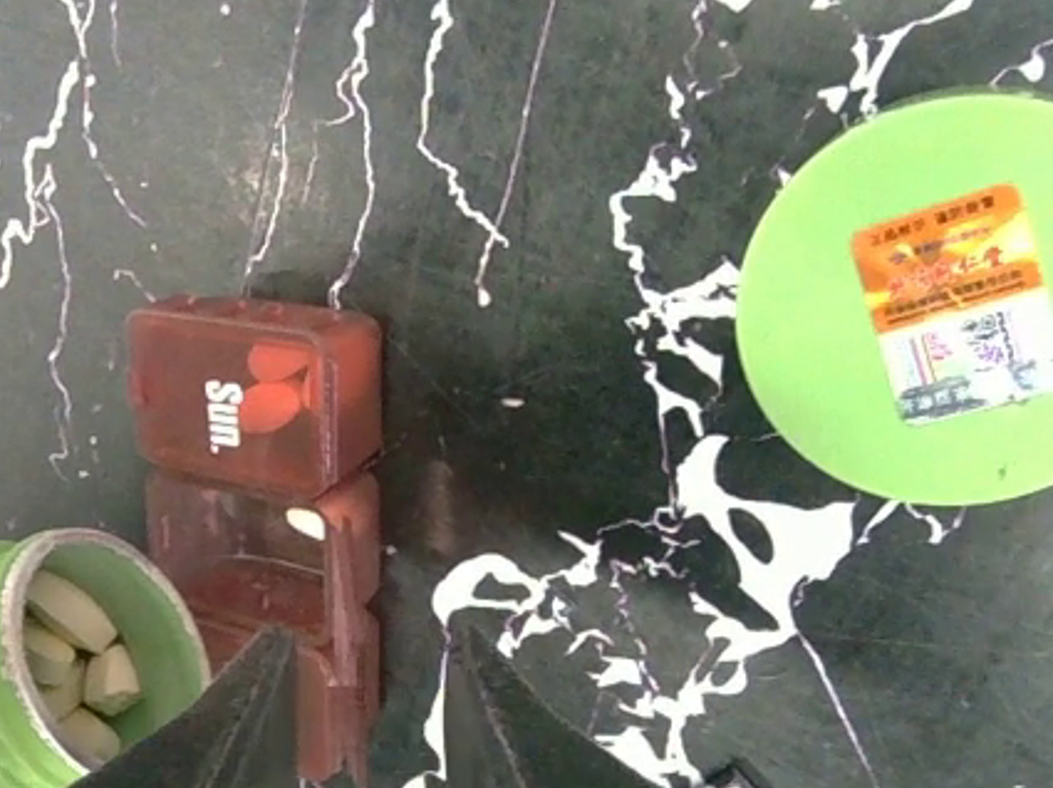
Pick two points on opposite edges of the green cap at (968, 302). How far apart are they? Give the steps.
True span: about 4.8 cm
Edges: (968, 92), (968, 504)
Span in pixels = 504 - 92 = 412 px
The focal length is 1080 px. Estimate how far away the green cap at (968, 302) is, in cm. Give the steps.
Distance = focal length * true span / span in pixels = 1080 * 4.8 / 412 = 12.6 cm
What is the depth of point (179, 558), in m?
0.202
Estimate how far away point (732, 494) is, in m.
0.166
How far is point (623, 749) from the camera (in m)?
0.192
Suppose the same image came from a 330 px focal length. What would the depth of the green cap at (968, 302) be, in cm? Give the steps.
Distance = focal length * true span / span in pixels = 330 * 4.8 / 412 = 3.8 cm
